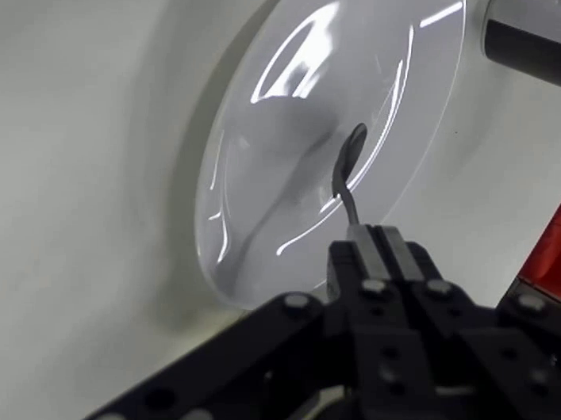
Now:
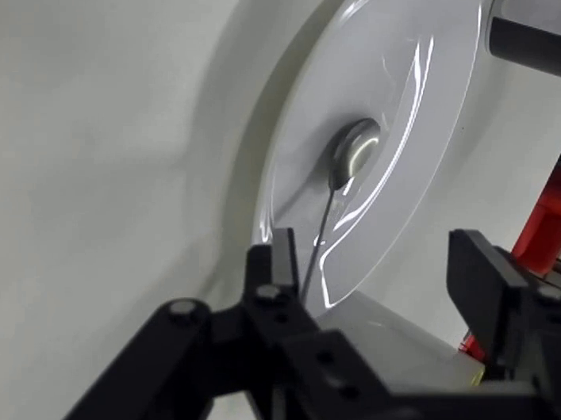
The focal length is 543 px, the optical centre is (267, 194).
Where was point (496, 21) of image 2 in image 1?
[491, 24]
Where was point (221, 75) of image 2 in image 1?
[162, 47]
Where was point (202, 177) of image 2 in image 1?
[143, 149]
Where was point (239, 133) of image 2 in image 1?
[184, 109]
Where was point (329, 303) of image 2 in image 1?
hidden
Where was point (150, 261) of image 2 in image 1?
[84, 229]
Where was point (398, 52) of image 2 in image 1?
[371, 44]
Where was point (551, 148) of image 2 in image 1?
out of view
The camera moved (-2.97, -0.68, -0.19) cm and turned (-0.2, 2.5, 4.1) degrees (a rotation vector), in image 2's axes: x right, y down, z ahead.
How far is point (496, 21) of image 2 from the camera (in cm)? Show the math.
In image 1: (491, 24)
Lens distortion: small
With the camera's turn undone = (491, 24) rotated by (0.2, -2.5, -4.1) degrees = (452, 10)
Parallax in x = 452 - 496 = -44 px
Pixels from centre = 452 - 267 = 185 px
Depth = (focal length * move right - pixels from centre * move ahead) / parallax = (543 * (-2.97) - 185 * (-0.19)) / (-44) = (-1612.71 - (-35.15)) / (-44) = -1577.56 / (-44) = 35.9 cm
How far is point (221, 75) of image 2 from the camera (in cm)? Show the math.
In image 1: (162, 47)
Lens distortion: small
With the camera's turn undone = (162, 47) rotated by (0.2, -2.5, -4.1) degrees = (127, 52)
Parallax in x = 127 - 221 = -94 px
Pixels from centre = 127 - 267 = -140 px
Depth = (focal length * move right - pixels from centre * move ahead) / parallax = (543 * (-2.97) - (-140) * (-0.19)) / (-94) = (-1612.71 - 26.6) / (-94) = -1639.31 / (-94) = 17.4 cm
